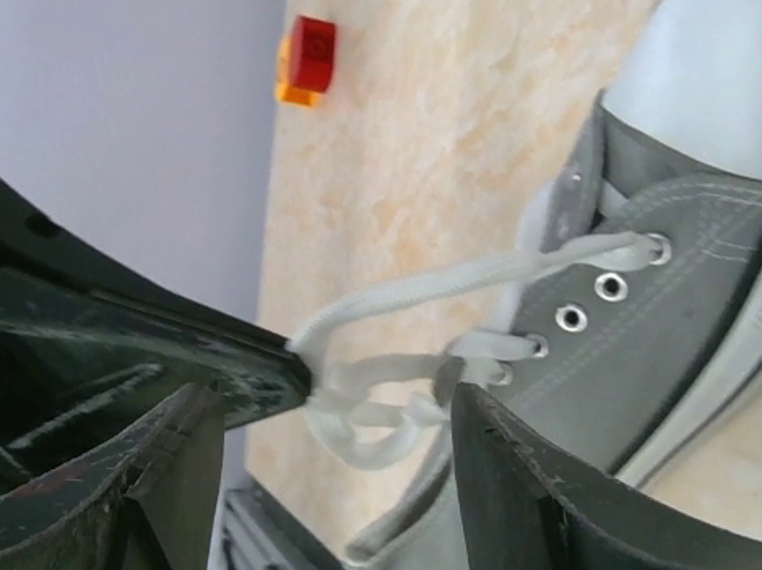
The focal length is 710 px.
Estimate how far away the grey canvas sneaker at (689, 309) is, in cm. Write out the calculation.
Actual span ≈ 8.4 cm
Edges: (560, 172), (761, 384)
Span in the image = √((761 − 560)² + (384 − 172)²) = 292 px
Distance = focal length × actual span ÷ span in the image = 710 × 8.4 ÷ 292 = 20.4 cm
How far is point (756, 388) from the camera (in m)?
0.201
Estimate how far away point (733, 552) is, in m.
0.064
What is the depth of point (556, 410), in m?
0.226
